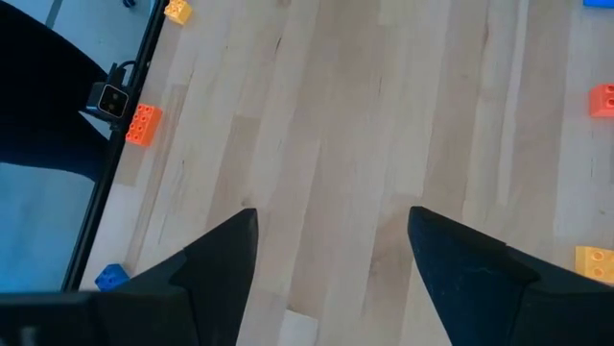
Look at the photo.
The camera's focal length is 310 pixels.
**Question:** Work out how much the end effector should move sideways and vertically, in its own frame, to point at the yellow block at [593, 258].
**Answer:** Right: 0.28 m and down: 0.14 m.

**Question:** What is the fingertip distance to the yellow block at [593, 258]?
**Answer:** About 0.36 m.

